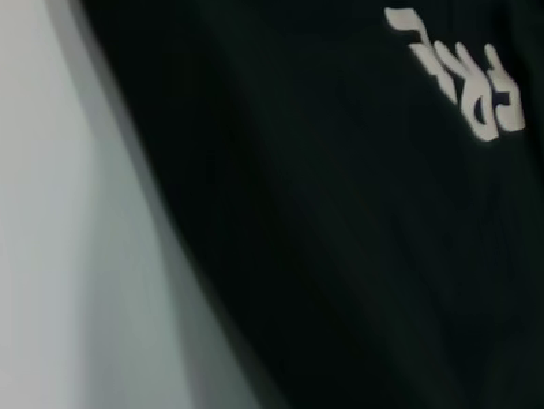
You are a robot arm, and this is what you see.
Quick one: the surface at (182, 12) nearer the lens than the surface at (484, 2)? yes
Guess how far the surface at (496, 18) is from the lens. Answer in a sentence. It's roughly 0.465 m from the lens.
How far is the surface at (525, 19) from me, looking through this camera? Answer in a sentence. The depth is 0.491 m.
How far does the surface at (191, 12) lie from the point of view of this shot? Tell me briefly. Around 0.247 m.
